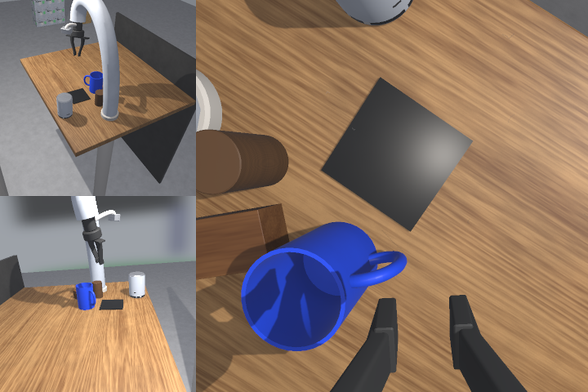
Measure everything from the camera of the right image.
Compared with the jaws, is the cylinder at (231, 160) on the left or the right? left
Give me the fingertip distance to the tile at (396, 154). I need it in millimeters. 216 mm
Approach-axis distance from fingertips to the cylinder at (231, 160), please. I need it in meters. 0.155 m
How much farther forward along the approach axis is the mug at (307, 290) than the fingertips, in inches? 7.1 in
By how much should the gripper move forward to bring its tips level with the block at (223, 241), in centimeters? 17.7 cm
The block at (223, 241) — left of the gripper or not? yep
